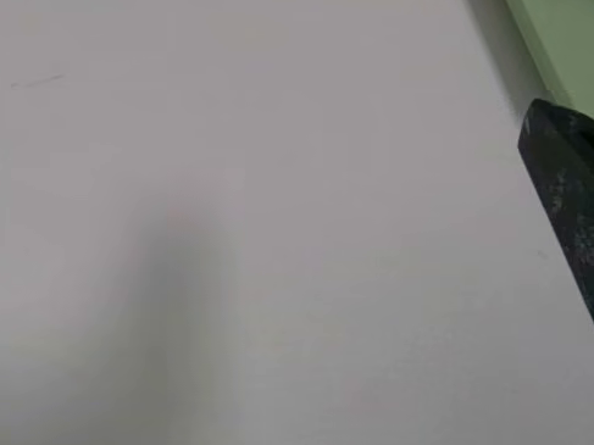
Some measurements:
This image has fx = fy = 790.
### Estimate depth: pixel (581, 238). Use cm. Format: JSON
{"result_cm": 11.5}

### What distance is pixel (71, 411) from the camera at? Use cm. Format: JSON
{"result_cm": 19.8}

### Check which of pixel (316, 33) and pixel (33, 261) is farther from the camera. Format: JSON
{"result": "pixel (316, 33)"}

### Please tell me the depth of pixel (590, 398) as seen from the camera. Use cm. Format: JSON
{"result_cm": 22.3}

